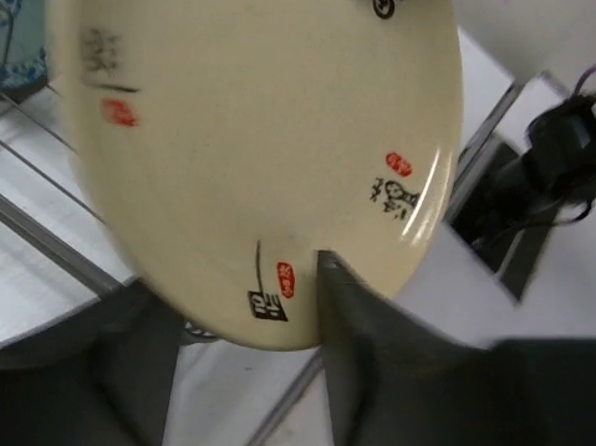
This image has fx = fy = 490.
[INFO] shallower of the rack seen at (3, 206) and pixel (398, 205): Pixel (398, 205)
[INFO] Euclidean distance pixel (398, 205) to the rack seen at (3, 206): 28 cm
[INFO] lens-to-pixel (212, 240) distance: 13 cm
